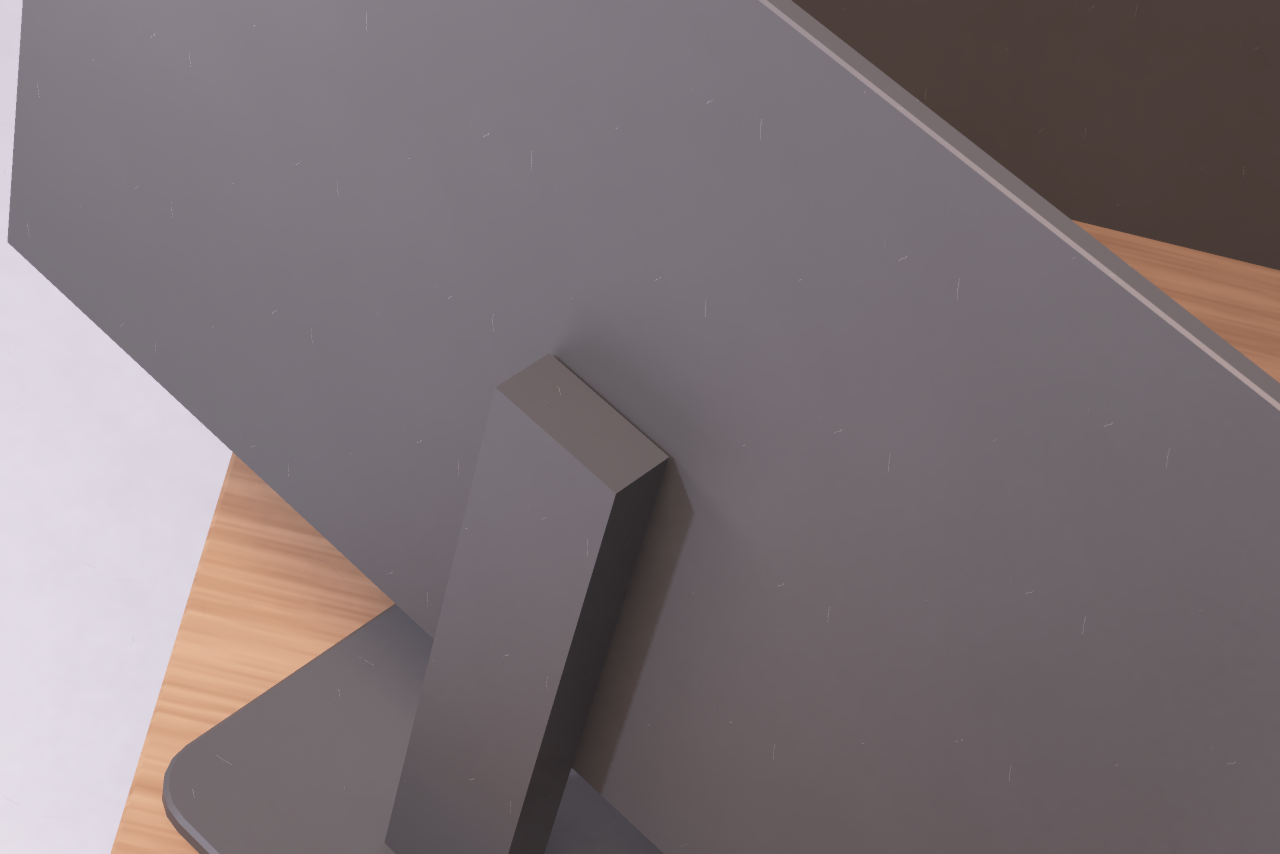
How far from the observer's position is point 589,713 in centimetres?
111.9

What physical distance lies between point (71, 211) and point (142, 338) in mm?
56

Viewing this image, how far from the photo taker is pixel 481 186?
3.330 feet

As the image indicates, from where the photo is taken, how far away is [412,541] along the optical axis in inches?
45.21

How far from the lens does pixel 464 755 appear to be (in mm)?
1141

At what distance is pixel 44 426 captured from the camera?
242.4cm

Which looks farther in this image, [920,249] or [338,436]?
[338,436]

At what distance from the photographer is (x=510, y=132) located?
39.00 inches

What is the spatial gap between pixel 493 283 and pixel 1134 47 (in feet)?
1.686

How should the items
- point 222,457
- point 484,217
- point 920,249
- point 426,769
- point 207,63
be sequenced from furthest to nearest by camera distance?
1. point 222,457
2. point 426,769
3. point 207,63
4. point 484,217
5. point 920,249

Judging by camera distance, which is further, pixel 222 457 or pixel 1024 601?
pixel 222 457

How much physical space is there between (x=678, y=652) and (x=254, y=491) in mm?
322

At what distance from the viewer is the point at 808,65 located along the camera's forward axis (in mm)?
880

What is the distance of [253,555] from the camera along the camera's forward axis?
130.6 cm

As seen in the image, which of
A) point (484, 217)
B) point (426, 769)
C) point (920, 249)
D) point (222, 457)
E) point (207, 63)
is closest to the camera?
point (920, 249)

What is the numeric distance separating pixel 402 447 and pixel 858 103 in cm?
30.5

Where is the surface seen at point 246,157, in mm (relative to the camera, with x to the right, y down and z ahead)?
(-138, -94, 1104)

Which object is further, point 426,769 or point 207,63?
point 426,769

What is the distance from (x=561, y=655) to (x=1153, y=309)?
0.303 meters

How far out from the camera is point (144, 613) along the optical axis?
2.329 m

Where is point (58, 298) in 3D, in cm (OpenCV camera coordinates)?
(-46.3, -10.2, 251.1)

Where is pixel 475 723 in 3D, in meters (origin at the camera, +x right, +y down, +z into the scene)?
(-0.059, 0.106, 1.125)

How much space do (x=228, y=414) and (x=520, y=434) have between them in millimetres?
216
